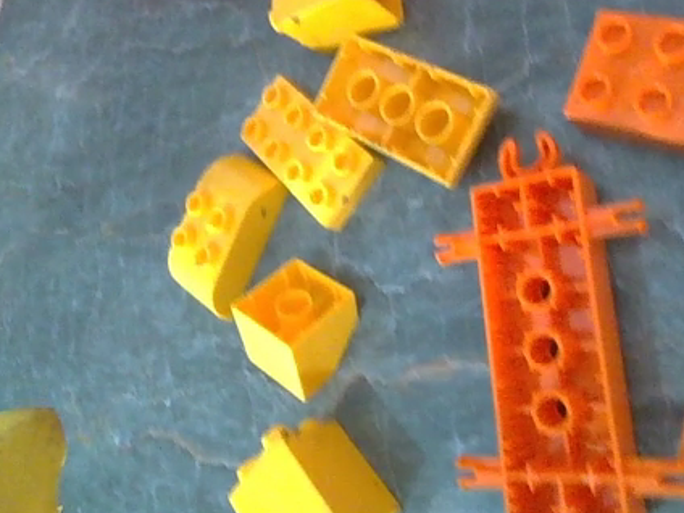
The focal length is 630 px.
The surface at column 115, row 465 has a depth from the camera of 30.8 cm.
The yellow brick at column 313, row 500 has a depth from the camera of 19.8 cm.
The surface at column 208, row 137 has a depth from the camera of 29.2 cm.
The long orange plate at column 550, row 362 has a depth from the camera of 17.1 cm.
